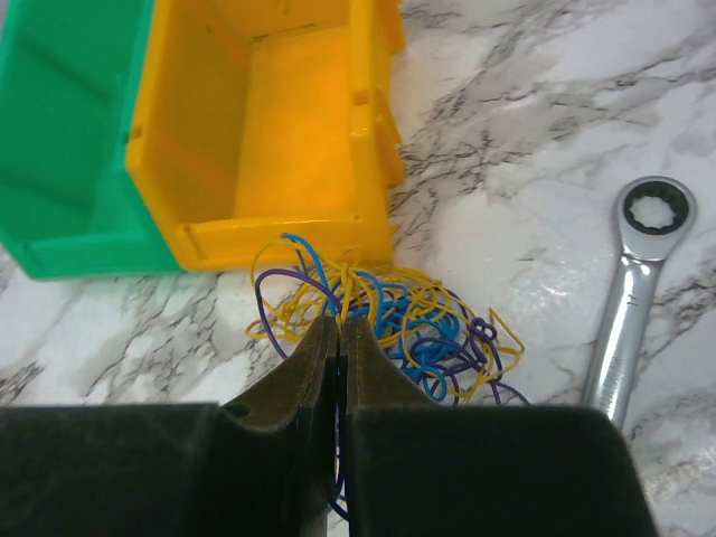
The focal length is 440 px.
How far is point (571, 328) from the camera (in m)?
0.20
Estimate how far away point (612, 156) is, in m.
0.22
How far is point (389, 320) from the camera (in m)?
0.21
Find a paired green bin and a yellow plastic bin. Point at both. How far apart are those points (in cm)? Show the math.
Paired green bin: pixel (75, 218), depth ≈ 30.1 cm
Yellow plastic bin: pixel (264, 137), depth ≈ 28.3 cm
Offset in the image plane ≈ 14.4 cm
Depth offset = 30.1 - 28.3 = 1.8 cm
Distance = √(offset in the image plane² + depth offset²) = √(14.4² + 1.8²) = 14.5 cm
